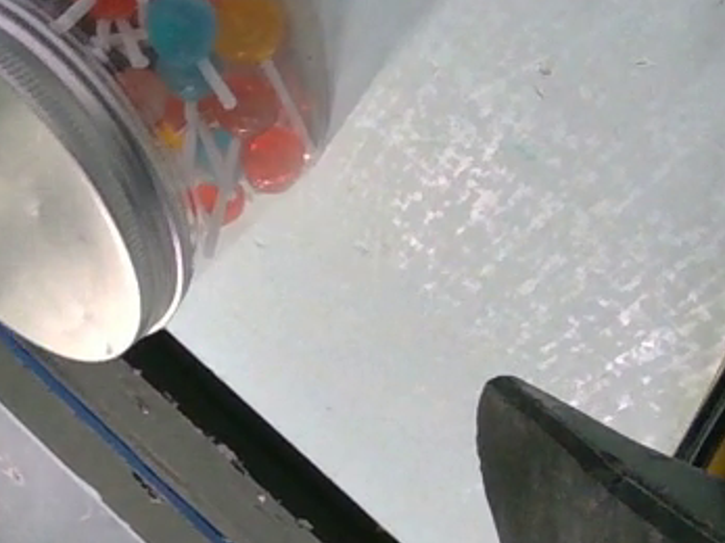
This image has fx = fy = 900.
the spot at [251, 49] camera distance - 0.177 m
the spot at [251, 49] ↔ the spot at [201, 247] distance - 0.040 m
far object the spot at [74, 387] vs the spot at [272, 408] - The spot at [74, 387]
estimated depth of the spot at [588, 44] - 0.159 m
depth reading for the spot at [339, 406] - 0.263 m
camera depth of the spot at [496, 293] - 0.204 m
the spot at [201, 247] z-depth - 0.178 m
